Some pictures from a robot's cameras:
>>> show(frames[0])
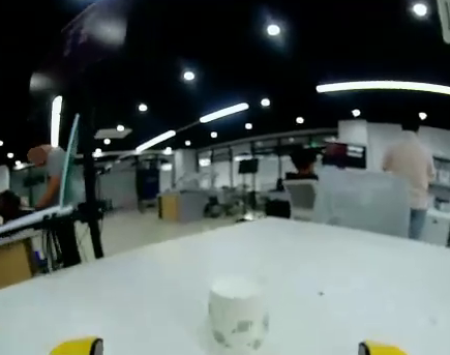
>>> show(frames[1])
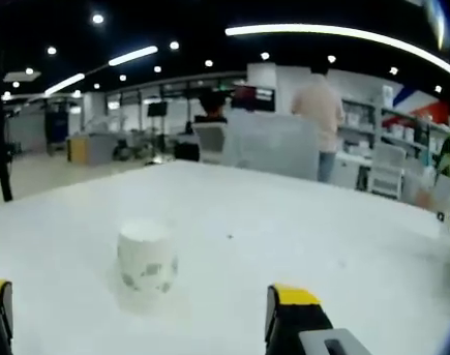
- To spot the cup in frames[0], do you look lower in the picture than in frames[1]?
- Yes
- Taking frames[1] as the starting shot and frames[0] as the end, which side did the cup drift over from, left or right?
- Left
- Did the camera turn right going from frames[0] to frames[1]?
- Yes
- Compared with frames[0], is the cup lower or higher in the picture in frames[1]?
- Higher
